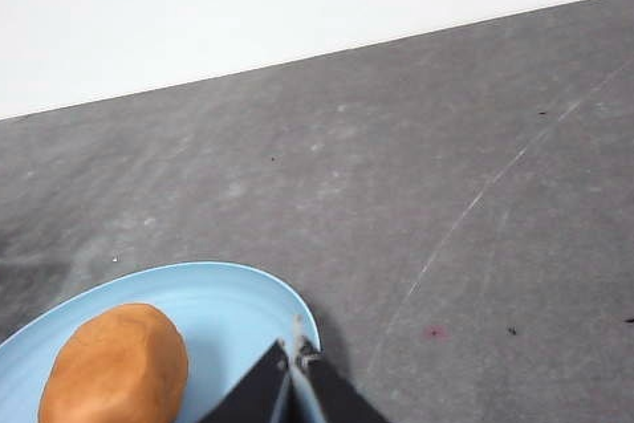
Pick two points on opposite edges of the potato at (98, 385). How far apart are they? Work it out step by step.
Real size ≈ 6.2 cm
Endpoints: (45, 385), (185, 385)
Size in the image = 185 − 45 = 140 px
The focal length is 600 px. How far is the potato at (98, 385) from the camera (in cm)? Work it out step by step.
Depth = focal length × real size / size in the image = 600 × 6.2 / 140 = 26.6 cm
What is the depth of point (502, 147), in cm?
44.4
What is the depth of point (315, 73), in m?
0.702
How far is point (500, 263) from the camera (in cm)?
33.6
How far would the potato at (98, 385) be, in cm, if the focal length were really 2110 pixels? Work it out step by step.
Depth = focal length × real size / size in the image = 2110 × 6.2 / 140 = 93.4 cm
